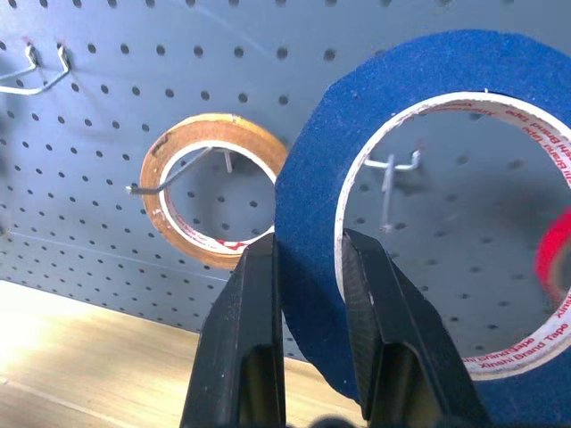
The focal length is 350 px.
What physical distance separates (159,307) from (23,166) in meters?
0.18

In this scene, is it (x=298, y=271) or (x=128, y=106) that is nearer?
(x=298, y=271)

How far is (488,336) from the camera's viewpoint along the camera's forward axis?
0.26m

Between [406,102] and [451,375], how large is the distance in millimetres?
70

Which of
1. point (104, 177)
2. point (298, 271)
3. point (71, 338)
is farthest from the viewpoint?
point (71, 338)

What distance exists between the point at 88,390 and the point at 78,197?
182 mm

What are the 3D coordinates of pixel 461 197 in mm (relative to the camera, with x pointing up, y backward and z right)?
(9, -200, 104)

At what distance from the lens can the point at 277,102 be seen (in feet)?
0.65

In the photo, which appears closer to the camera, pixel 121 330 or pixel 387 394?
pixel 387 394

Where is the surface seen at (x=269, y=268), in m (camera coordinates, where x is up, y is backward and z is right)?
(-0.013, -0.080, -0.002)

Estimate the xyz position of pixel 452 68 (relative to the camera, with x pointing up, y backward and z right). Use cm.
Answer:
(3.9, -9.4, 4.7)

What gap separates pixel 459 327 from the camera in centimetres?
26.2

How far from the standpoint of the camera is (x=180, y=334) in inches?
14.46

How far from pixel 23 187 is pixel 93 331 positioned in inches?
6.54

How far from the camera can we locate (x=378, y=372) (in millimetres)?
65

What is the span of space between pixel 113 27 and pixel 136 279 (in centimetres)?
22.9

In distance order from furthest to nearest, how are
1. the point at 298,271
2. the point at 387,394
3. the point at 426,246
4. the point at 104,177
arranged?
the point at 104,177 → the point at 426,246 → the point at 298,271 → the point at 387,394

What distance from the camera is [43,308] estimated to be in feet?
1.32

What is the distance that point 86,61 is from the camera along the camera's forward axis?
22.0cm

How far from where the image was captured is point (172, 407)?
309mm

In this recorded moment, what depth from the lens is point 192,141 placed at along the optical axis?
0.663 feet

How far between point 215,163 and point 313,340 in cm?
16.0

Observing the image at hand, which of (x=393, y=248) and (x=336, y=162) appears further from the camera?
(x=393, y=248)
